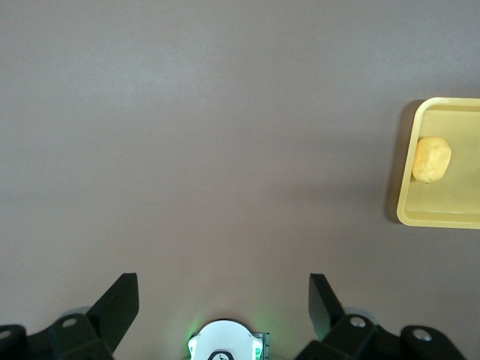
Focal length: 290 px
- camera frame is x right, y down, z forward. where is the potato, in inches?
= (14.4, -1.9, 22.0)
